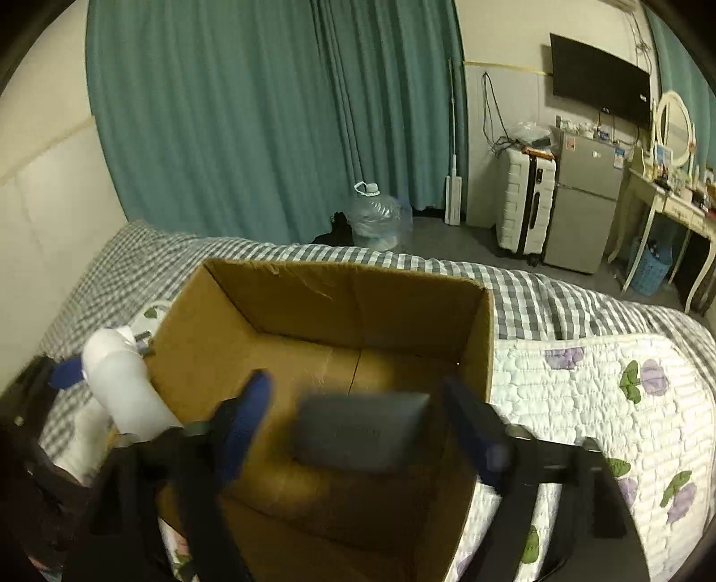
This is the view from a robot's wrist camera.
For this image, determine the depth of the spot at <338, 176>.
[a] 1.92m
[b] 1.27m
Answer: a
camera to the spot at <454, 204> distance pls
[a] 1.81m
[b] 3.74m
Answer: a
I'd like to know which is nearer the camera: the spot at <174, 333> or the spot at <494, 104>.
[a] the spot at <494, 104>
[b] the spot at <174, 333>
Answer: b
